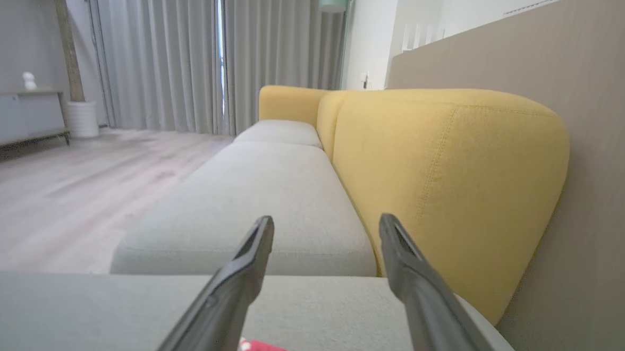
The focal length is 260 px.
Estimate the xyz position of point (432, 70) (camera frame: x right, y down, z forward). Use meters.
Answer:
(0.497, -0.433, 1.101)

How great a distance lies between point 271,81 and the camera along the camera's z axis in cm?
339.5

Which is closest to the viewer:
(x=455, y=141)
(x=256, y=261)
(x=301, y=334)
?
(x=256, y=261)

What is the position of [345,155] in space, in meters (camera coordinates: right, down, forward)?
(0.143, -0.086, 1.149)

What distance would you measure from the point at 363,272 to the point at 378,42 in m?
1.78

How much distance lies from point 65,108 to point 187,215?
272.2 centimetres

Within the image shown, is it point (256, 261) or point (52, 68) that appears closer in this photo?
point (256, 261)

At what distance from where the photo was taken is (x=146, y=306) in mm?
316

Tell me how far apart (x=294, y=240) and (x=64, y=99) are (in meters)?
2.94

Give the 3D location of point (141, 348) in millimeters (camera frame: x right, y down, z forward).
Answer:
(-178, 179, 255)

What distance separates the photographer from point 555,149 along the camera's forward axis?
44.2 centimetres

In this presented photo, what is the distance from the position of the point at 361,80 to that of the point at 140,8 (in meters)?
2.70

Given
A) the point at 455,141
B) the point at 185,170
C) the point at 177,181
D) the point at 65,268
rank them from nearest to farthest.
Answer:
the point at 455,141 → the point at 65,268 → the point at 177,181 → the point at 185,170

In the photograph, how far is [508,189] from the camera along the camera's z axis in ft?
1.48

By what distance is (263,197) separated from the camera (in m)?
0.69

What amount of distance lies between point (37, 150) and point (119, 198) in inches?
58.45

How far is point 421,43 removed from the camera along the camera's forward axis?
1.59 metres

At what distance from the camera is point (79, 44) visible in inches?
112.57

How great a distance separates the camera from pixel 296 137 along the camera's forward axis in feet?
5.71

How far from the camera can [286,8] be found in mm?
3191

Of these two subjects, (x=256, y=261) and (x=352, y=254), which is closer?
(x=256, y=261)

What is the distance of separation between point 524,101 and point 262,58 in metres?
3.27

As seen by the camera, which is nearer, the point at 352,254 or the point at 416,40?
the point at 352,254
